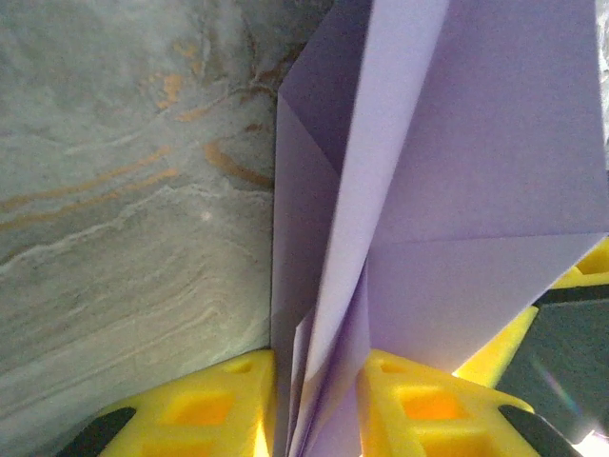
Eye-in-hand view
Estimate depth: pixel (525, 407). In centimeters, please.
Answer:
About 6 cm from the camera.
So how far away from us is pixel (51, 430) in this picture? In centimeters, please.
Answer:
Looks like 6 cm.
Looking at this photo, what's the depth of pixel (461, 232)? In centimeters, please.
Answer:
The depth is 8 cm.
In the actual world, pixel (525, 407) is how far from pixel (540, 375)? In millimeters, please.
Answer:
About 46 mm.
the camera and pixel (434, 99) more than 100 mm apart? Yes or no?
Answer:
No.
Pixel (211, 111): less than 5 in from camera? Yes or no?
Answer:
Yes.
